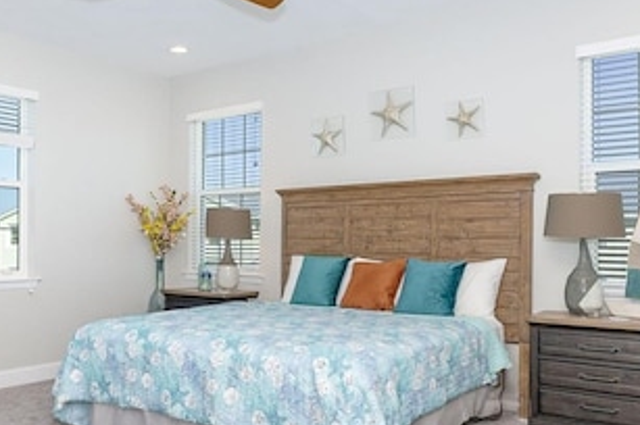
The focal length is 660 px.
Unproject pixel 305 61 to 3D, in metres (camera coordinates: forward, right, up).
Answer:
(5.51, -0.14, 1.23)

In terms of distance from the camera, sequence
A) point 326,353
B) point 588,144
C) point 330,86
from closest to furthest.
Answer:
1. point 326,353
2. point 588,144
3. point 330,86

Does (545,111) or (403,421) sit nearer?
(403,421)

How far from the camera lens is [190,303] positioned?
17.7ft

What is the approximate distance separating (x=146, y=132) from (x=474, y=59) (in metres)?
3.03

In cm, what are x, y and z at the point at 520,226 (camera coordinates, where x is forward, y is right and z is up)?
(443, 126, -9)

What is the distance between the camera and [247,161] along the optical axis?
5884 millimetres

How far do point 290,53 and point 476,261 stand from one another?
7.64 ft

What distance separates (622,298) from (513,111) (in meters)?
1.36

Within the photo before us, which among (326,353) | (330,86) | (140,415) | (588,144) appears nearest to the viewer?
(326,353)

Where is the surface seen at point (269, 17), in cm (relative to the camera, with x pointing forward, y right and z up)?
(480, -38, 139)

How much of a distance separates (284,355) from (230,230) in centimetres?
246

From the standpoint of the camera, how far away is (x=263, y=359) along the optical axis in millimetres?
3016

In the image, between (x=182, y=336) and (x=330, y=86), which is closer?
(x=182, y=336)

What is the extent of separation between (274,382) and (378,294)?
5.41 ft

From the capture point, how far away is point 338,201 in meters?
5.19

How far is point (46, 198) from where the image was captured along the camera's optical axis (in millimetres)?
5205

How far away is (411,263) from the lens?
4.54 meters

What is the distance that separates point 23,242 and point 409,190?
3.04 meters

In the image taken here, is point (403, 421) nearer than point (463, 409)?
Yes

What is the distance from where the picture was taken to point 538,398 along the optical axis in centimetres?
378

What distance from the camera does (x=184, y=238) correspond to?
20.3 ft

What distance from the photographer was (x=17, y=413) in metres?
4.04
